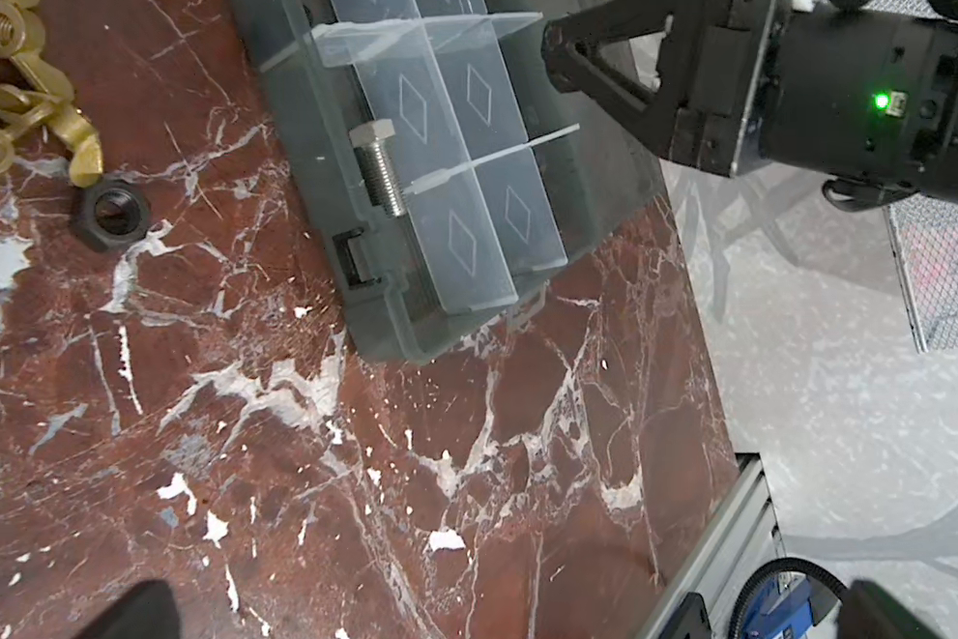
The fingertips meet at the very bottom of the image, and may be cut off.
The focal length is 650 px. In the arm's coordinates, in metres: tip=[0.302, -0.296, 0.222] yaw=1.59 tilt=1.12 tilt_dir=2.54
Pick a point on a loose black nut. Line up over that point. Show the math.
Loose black nut: pixel (113, 215)
Going straight down, the gripper lands at: (27, 563)
Gap right in the image ≈ 0.002 m
Gap up in the image ≈ 0.118 m
Image right, in the arm's axes = (cos(yaw), sin(yaw)) = (cos(1.59), sin(1.59)) = (-0.019, 1.000)
Image up, in the arm's axes = (-sin(yaw), cos(yaw)) = (-1.000, -0.019)
Move = gap right × image right + gap up × image up = 0.002 × (-0.019, 1.000) + 0.118 × (-1.000, -0.019) = (-0.118, 0.000) m
Target = tip + move = (0.302, -0.296) + (-0.118, 0.000) = (0.184, -0.296) m
Distance to move = √((-0.118)² + 0.000²) = 0.118 m
Already lined up (within 0.02 m)? 0.118 ≥ 0.02, so no
